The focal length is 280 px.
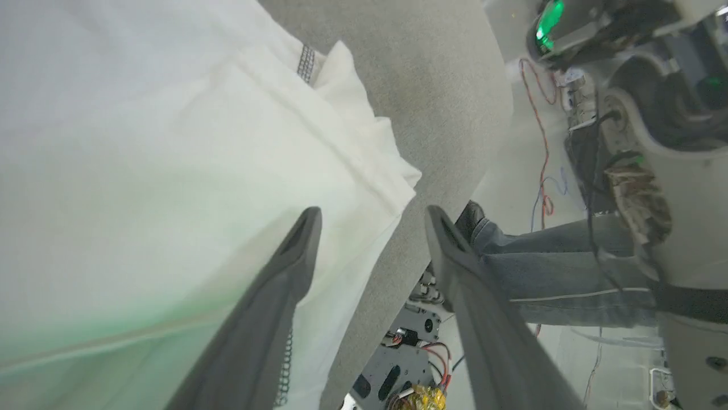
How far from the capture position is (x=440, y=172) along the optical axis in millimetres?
251

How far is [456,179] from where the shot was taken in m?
0.266

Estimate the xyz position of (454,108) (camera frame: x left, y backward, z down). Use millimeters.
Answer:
(-90, -274, -84)

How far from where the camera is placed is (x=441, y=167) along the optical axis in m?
0.252

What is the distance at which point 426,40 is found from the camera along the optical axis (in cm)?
25.3

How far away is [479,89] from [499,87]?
60 millimetres

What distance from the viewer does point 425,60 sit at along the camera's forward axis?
250 millimetres

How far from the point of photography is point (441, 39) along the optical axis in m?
0.270

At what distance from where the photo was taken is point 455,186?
26.4cm

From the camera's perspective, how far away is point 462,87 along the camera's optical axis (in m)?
0.286

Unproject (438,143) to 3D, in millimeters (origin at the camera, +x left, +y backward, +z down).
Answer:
(-69, -254, -46)

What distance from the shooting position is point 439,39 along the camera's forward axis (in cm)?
26.8

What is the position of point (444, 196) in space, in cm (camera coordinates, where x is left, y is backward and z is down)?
(-7.3, -25.1, 0.2)
